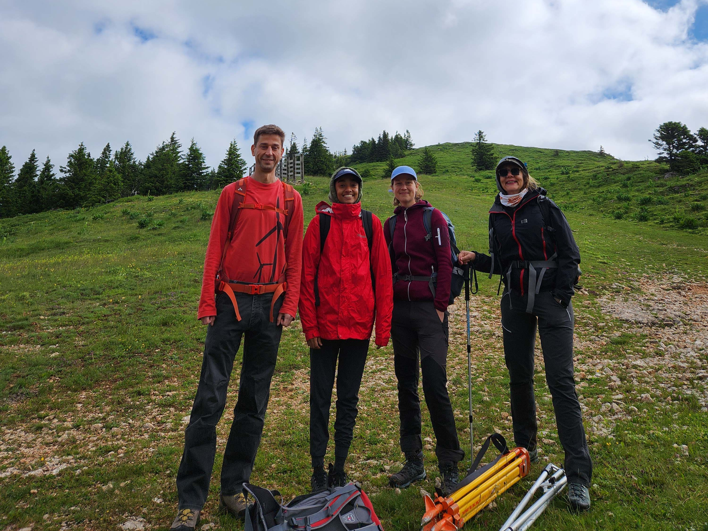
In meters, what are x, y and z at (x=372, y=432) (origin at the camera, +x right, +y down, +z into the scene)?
(0.24, 2.15, 5.13)

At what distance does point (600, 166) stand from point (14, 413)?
55799 millimetres

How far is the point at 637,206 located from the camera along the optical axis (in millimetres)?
28672

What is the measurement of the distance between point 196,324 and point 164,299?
2.30 metres

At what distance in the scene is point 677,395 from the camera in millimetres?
5656

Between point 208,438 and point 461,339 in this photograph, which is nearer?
point 208,438

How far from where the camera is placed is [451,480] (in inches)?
145

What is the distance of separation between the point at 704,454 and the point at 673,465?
474 mm

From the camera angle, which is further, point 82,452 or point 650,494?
point 82,452

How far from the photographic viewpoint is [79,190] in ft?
163

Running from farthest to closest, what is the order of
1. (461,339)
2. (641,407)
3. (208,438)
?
(461,339)
(641,407)
(208,438)

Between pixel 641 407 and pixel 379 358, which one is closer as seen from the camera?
pixel 641 407

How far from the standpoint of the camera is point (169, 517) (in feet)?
11.4

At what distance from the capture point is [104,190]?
1953 inches

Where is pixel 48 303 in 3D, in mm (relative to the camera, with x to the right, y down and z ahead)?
(-8110, 999, 10594)

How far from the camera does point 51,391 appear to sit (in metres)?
6.30

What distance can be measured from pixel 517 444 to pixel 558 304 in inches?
63.7

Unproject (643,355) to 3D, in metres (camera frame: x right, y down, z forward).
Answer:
(5.38, 1.68, 7.42)

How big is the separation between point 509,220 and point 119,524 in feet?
14.9

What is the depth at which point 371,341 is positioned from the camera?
31.7 feet

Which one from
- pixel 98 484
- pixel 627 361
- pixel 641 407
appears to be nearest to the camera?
pixel 98 484

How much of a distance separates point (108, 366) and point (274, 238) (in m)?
5.62

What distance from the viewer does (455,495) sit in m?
3.09
